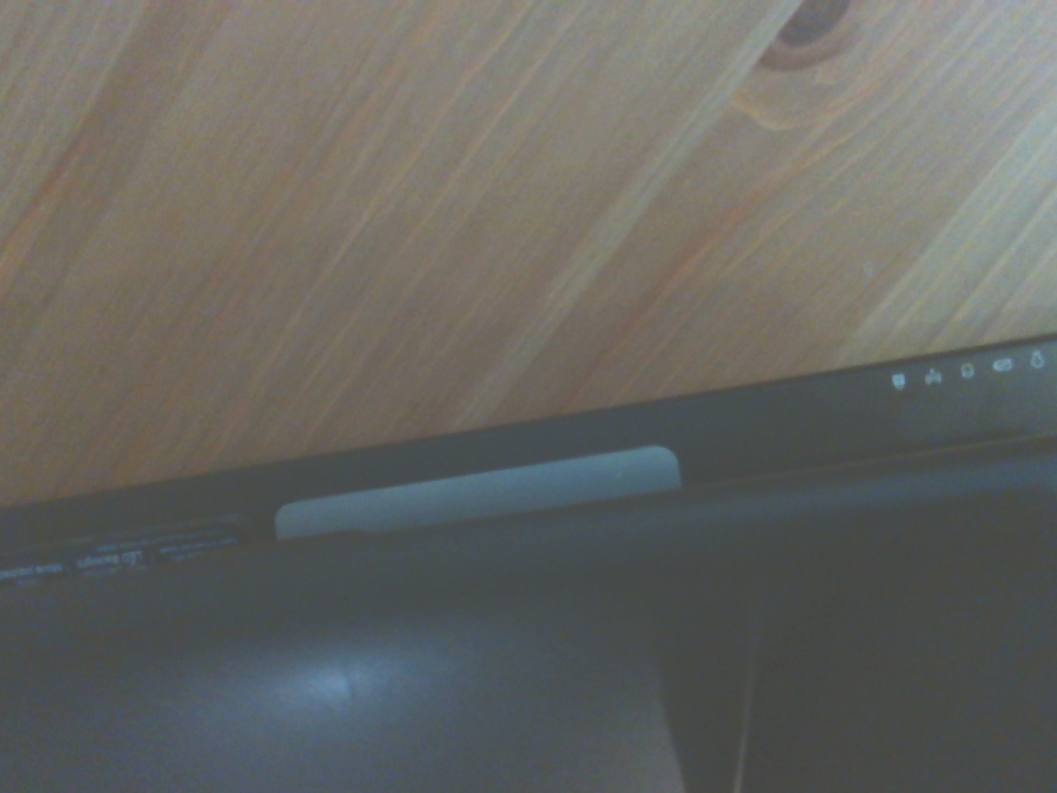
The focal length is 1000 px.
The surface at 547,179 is 0 cm above the table.
